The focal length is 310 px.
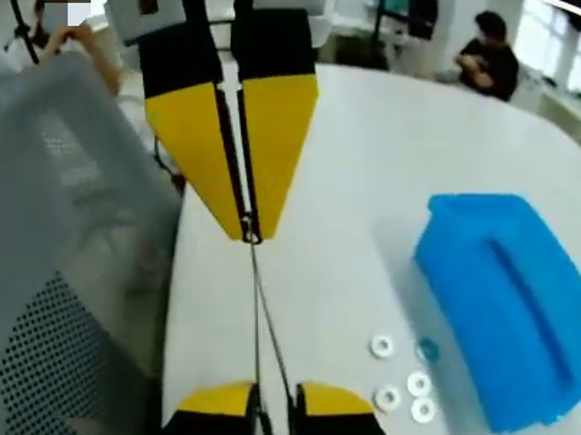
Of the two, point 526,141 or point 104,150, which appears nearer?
point 104,150

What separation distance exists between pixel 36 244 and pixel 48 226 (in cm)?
1.3

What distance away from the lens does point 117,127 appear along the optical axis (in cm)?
19.1

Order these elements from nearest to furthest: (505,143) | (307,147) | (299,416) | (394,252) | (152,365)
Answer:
(299,416) < (152,365) < (394,252) < (307,147) < (505,143)

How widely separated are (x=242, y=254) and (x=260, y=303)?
0.04m

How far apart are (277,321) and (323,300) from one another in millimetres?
34

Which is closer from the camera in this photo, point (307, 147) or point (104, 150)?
point (104, 150)

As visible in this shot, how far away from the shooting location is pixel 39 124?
134mm

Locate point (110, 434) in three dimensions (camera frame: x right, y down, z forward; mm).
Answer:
(-98, 120, 115)

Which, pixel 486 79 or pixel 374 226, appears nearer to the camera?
pixel 374 226

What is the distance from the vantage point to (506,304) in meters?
0.19

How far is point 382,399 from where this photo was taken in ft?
0.47

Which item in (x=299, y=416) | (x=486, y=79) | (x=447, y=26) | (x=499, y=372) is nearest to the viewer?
(x=299, y=416)

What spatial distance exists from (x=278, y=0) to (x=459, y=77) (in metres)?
2.06

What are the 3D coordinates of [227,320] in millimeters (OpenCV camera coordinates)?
(-37, 61, 172)

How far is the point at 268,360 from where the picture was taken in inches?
6.13

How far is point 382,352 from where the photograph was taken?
6.45 inches

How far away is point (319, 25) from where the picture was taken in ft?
0.26

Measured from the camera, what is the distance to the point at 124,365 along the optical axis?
0.15 metres

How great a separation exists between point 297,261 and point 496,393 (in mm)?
161

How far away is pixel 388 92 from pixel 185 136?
1.825ft

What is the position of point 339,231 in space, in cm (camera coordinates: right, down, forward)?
(3.9, 1.1, 23.8)

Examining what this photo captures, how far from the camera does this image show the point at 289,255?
0.704 ft
